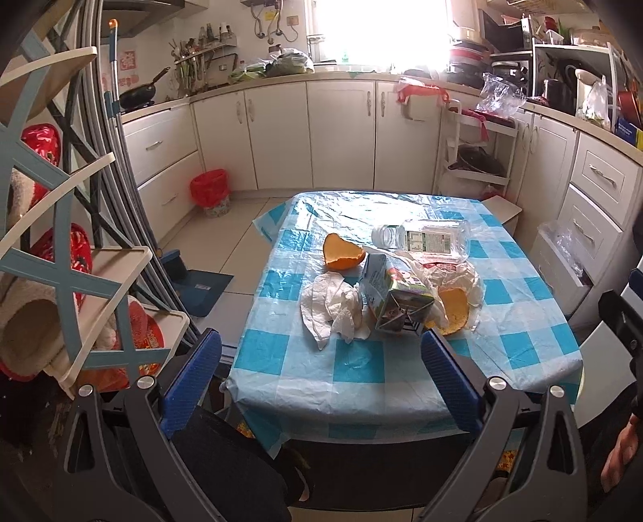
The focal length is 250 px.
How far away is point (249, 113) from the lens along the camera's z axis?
122.7cm

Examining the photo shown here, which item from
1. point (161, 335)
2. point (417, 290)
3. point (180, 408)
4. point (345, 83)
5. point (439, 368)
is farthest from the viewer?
point (345, 83)

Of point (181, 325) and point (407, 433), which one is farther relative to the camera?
point (181, 325)

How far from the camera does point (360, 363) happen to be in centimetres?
25.7

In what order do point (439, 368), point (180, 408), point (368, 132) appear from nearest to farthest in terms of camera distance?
point (180, 408) < point (439, 368) < point (368, 132)

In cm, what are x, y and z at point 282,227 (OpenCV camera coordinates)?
(-7.3, -6.7, 48.1)

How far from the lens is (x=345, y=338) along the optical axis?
27.8 centimetres

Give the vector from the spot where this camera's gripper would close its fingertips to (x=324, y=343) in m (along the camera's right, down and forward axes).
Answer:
(0.006, 0.061, 0.147)

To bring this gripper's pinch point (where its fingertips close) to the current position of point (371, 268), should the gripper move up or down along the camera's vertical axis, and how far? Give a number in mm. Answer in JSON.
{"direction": "up", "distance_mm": 25}

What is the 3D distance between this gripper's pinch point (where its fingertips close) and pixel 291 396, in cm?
14.4

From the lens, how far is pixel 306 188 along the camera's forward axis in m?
1.511

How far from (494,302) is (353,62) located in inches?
72.15

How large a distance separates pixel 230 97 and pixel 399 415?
1.594m

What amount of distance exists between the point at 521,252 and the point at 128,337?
0.716 meters

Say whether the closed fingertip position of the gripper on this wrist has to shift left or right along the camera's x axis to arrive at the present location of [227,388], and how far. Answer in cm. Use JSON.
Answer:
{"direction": "left", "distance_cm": 10.2}

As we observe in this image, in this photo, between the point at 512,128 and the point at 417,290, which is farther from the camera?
the point at 512,128

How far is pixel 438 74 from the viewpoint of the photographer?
119.7 cm

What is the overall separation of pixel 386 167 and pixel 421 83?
546 millimetres

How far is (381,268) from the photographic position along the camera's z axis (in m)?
0.285

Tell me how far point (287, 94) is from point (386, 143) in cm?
62.2

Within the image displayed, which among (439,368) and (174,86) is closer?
(439,368)

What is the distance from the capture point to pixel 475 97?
3.055 ft

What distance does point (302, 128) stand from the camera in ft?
4.151

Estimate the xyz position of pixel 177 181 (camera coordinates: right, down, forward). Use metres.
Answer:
(-0.833, -0.469, 1.227)

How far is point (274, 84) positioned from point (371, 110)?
55.8 cm

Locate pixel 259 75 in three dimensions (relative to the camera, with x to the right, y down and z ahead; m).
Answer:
(-0.353, -1.082, 1.115)

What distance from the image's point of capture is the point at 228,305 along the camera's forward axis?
0.904 metres
